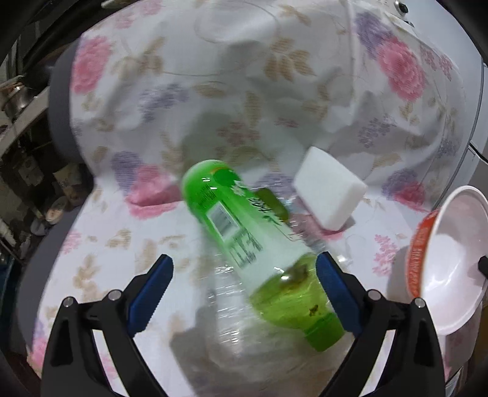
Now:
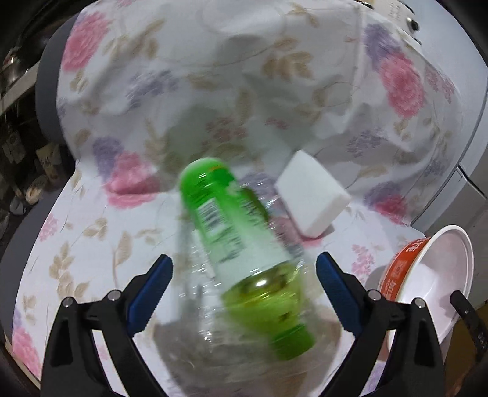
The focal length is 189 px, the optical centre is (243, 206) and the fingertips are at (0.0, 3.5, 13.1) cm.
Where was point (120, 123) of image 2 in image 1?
[136, 137]
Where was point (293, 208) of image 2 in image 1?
[312, 204]
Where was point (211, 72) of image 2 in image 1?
[216, 80]
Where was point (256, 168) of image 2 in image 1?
[273, 169]
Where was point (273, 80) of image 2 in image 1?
[276, 81]
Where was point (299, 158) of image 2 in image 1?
[313, 154]
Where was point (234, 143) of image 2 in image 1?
[248, 146]
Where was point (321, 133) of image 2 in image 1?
[330, 127]
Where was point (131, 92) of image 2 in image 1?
[143, 107]
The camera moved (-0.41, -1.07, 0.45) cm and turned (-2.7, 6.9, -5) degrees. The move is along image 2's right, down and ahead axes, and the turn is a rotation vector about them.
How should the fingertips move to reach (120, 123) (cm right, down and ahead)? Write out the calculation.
Match in image 1: (136, 137)
Lens distortion: too large to triangulate
Depth by eye ≈ 20.1 cm
Right of the camera ≈ -17.0 cm
Down from the camera ≈ -11.4 cm
From the fingertips = (right, down, depth) - fingertips = (-17.0, -11.4, 20.1) - (0.0, 3.5, 13.1) = (-17.0, -14.9, 7.0) cm
Is that point where the fingertips would close? no
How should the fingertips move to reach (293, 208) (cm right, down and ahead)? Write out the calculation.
Match in image 1: (312, 204)
Lens distortion: small
With the camera's turn undone = (312, 204) rotated by (2.7, -6.9, 5) degrees = (288, 200)
Disparity in y = 200 - 208 = -8 px, too small to triangulate
Depth by eye ≈ 23.9 cm
Right of the camera ≈ 6.5 cm
Down from the camera ≈ 0.3 cm
From the fingertips = (right, down, depth) - fingertips = (6.5, 0.3, 23.9) - (0.0, 3.5, 13.1) = (6.5, -3.2, 10.8) cm
Is that point where the fingertips would close? no
